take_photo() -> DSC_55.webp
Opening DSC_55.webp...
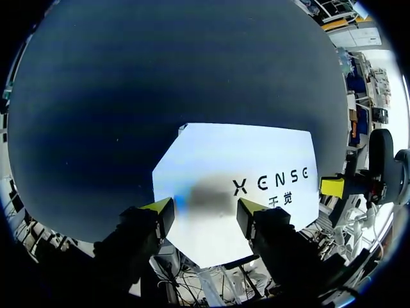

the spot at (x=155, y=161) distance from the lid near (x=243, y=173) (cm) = 10.0
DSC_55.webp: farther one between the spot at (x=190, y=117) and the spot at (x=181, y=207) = spot at (x=190, y=117)
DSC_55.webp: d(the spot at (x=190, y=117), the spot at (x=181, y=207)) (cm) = 10.0
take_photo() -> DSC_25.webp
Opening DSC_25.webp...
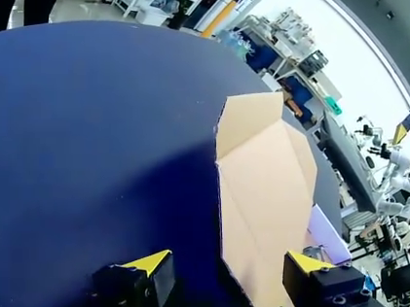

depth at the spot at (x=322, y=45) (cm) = 364.2
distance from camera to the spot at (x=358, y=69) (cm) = 335.1
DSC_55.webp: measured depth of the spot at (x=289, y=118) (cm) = 19.9
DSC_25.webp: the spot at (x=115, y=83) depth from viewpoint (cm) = 23.4
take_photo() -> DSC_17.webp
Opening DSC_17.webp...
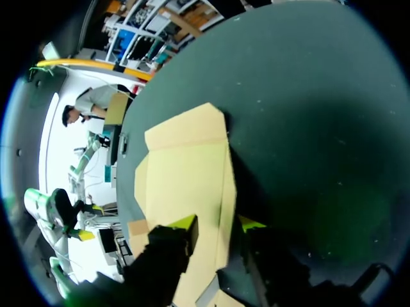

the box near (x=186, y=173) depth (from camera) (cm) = 15.9
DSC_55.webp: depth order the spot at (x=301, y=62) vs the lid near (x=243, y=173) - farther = spot at (x=301, y=62)
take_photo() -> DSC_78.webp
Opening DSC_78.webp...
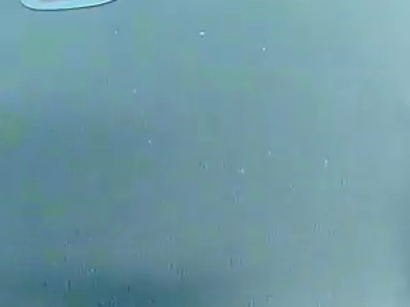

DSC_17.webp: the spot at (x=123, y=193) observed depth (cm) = 44.5
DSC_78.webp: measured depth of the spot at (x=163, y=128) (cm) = 15.0
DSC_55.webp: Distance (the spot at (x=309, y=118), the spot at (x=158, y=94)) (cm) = 28.4
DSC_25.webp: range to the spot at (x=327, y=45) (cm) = 357.8
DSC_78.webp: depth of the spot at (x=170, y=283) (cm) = 13.3
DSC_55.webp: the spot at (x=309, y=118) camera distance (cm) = 21.8
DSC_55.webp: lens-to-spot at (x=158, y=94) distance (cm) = 14.0
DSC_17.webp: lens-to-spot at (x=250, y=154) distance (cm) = 10.8
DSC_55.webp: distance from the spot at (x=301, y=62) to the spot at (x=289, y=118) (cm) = 15.2
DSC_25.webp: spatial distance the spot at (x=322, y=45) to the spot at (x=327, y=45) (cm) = 11.5
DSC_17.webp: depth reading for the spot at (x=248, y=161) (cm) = 10.9
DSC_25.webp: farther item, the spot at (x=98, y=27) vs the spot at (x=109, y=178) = spot at (x=98, y=27)
